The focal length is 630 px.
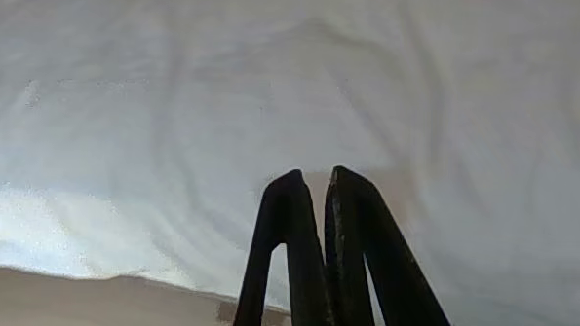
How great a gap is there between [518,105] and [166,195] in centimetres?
33.0

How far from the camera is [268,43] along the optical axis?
0.61 meters

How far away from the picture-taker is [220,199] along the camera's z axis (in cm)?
57.0

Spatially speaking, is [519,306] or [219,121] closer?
[519,306]

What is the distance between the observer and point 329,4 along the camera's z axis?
0.60 metres

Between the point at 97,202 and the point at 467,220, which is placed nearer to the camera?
the point at 467,220

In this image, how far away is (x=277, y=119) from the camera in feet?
1.84

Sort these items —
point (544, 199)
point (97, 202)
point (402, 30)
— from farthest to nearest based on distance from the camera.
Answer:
point (97, 202) → point (402, 30) → point (544, 199)

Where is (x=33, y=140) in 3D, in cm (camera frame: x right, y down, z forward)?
(-30.4, -2.6, 74.3)

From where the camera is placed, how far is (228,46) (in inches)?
25.34

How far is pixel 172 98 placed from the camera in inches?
25.44

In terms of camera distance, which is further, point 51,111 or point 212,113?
point 51,111

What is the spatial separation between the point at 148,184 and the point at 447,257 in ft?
1.01

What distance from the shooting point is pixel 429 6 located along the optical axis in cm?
54.1

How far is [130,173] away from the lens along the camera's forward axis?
64.4 centimetres

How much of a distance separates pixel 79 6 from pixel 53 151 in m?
0.22

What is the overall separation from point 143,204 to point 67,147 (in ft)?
0.45

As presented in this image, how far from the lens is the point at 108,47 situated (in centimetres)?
74.8

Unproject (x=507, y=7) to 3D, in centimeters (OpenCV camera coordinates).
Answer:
(16.7, -11.9, 50.1)

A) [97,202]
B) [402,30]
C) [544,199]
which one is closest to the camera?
[544,199]

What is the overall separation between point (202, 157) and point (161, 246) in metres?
0.15

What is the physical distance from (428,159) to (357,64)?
0.12 meters

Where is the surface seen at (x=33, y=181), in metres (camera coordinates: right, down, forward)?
(-0.303, 0.023, 0.736)
